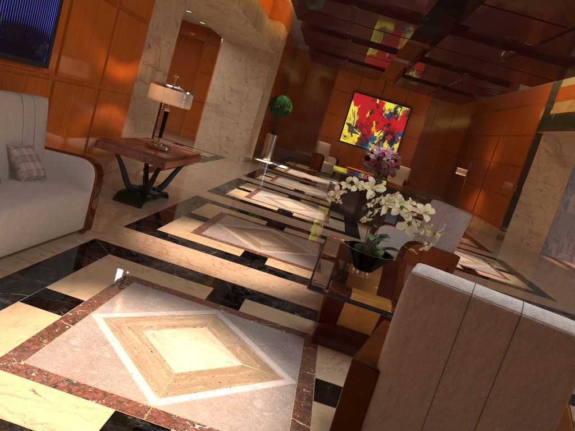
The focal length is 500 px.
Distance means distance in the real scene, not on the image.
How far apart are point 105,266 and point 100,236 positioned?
2.05 feet

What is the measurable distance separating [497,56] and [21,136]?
7387mm

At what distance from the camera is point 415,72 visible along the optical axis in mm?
11970

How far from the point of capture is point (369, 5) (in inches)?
307

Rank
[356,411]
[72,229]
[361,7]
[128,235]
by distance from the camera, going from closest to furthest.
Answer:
[356,411] < [72,229] < [128,235] < [361,7]

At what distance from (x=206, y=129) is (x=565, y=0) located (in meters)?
8.78

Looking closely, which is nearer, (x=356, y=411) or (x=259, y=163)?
(x=356, y=411)

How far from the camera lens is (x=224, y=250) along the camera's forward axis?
14.9 feet

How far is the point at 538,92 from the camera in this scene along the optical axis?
1273cm

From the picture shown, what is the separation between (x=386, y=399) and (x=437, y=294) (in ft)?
1.40

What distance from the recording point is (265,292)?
3.78 metres

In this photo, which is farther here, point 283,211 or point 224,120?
point 224,120

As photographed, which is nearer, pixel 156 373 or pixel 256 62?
pixel 156 373

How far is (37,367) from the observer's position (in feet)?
6.87

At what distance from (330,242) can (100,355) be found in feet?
6.52

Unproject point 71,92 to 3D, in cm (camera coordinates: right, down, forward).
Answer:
(-192, -91, 443)

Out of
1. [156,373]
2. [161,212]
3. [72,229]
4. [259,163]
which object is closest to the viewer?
[156,373]

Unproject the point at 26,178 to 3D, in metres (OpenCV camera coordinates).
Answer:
(-1.72, -0.11, 3.27)

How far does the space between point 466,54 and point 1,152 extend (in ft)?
25.3

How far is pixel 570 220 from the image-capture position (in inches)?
470

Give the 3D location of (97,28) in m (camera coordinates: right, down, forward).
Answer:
(-1.72, -1.52, 4.51)

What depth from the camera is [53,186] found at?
3432mm

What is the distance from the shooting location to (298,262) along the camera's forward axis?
486 cm
